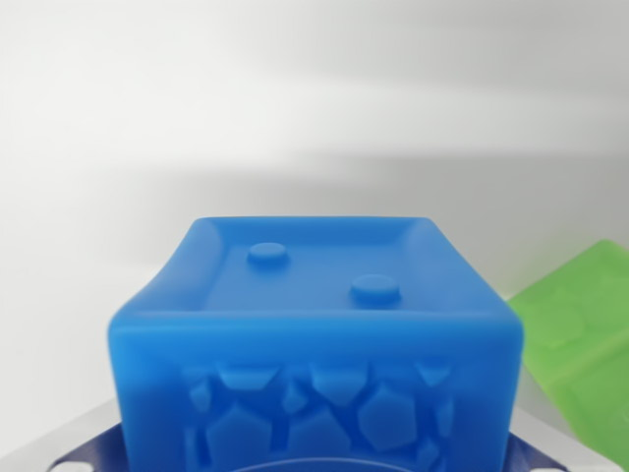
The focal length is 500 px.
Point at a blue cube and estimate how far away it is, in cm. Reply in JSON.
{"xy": [302, 344], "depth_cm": 6.8}
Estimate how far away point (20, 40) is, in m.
0.176
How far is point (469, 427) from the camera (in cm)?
7.4
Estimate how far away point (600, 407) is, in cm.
15.9
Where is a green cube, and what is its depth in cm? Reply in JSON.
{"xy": [573, 312], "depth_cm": 17.3}
